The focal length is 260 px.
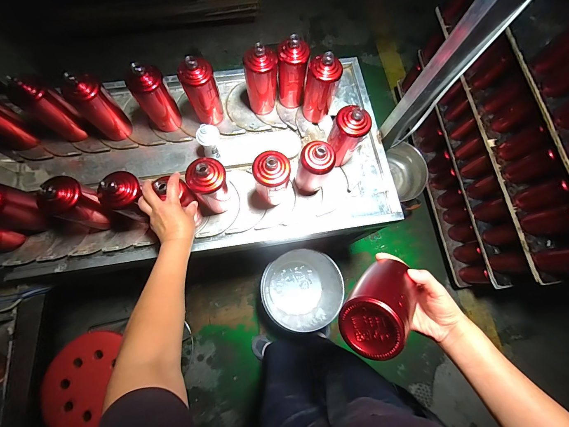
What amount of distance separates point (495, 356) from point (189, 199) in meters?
0.586

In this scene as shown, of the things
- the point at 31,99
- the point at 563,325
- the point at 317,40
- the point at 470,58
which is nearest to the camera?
the point at 470,58

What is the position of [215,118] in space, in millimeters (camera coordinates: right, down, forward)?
(-200, -276, 763)

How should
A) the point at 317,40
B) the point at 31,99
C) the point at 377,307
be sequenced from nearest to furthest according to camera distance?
the point at 377,307 → the point at 31,99 → the point at 317,40

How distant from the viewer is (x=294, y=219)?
73.6 centimetres

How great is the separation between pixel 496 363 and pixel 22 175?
1.079 meters

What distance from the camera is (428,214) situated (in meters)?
1.455

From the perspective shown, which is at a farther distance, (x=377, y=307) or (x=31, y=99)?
(x=31, y=99)

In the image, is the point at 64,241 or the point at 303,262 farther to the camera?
the point at 303,262

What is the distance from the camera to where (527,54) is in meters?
0.843

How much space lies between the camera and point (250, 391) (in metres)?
1.209

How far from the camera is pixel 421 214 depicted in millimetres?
1492

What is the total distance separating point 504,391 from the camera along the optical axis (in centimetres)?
33.7

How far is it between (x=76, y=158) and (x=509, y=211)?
1419 millimetres

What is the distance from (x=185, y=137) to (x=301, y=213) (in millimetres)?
402

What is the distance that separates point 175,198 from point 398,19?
208.1cm

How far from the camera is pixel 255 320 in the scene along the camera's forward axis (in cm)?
130.3

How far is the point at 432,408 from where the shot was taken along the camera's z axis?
1224 millimetres

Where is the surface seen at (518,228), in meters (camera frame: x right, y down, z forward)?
(0.819, 0.051, 0.917)

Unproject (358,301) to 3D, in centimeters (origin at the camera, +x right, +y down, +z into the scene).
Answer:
(8.8, 10.4, 31.0)

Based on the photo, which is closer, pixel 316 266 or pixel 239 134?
pixel 239 134

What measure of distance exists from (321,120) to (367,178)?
228 millimetres

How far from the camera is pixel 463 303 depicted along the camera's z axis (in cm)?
137.7
